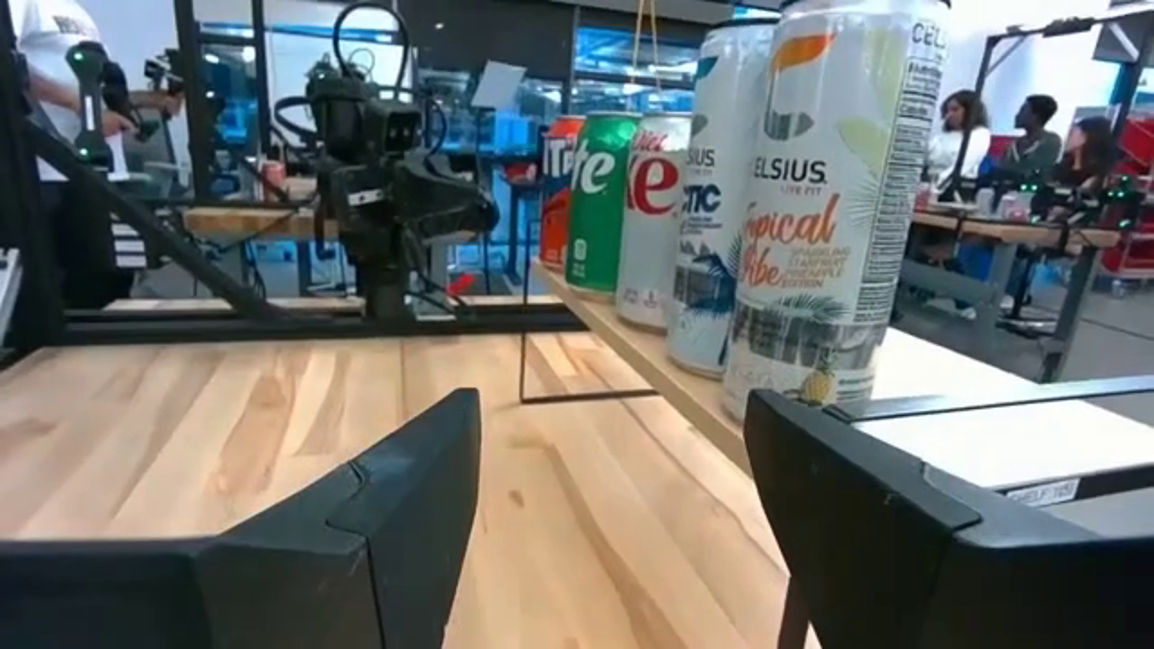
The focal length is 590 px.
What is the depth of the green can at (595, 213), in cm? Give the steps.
Actual size: about 12.3 cm
Opposite edges: (585, 291), (610, 112)
Size in the image = sqrt((610 - 585)^2 + (291 - 112)^2) = 181 px
Distance = focal length * actual size / size in the image = 590 * 12.3 / 181 = 40.1 cm
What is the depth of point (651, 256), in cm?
32.9
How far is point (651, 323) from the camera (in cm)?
34.1
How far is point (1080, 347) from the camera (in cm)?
337.6
